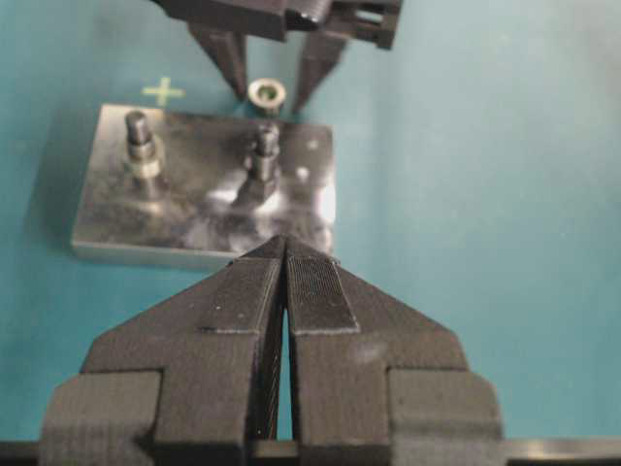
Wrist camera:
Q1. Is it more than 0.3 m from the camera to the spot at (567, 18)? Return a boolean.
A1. True

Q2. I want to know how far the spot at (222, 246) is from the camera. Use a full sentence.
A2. Seen from the camera, the spot at (222, 246) lies at a depth of 0.318 m.

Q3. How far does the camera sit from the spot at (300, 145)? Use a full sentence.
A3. From where the picture was taken, the spot at (300, 145) is about 0.359 m away.

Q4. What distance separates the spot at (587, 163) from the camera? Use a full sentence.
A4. Along the camera's viewing axis, the spot at (587, 163) is 0.406 m out.

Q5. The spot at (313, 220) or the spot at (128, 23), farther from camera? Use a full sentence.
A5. When the spot at (313, 220) and the spot at (128, 23) are compared by camera distance, the farther is the spot at (128, 23).

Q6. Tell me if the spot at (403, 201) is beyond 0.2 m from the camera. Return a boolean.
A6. True

